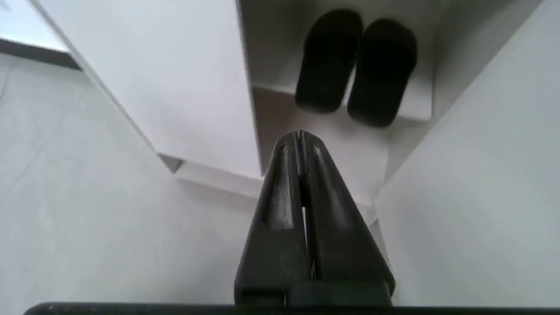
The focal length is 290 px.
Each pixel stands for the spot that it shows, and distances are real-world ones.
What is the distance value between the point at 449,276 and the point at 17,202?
124.2cm

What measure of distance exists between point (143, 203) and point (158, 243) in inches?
6.16

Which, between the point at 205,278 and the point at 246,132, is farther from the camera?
the point at 205,278

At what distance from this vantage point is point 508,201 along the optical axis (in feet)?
0.895

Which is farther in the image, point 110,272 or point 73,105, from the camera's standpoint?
point 73,105

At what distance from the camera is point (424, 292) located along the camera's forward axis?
0.463 metres

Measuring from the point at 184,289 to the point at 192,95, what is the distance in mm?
585

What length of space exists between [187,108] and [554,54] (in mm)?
412

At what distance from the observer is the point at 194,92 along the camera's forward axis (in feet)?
1.293

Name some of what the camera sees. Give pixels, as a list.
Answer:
- black slippers (329, 59)

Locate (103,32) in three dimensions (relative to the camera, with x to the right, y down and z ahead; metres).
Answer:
(-0.209, -0.147, 0.335)

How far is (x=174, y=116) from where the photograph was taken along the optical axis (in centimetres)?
46.6

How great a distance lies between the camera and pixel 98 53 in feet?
1.213

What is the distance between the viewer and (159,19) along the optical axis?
29.9 cm

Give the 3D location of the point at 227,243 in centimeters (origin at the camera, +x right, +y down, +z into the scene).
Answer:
(-14.9, 25.0, 81.3)

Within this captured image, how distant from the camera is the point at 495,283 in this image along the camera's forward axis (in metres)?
0.300

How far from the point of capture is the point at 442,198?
0.393 metres

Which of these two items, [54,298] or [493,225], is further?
[54,298]
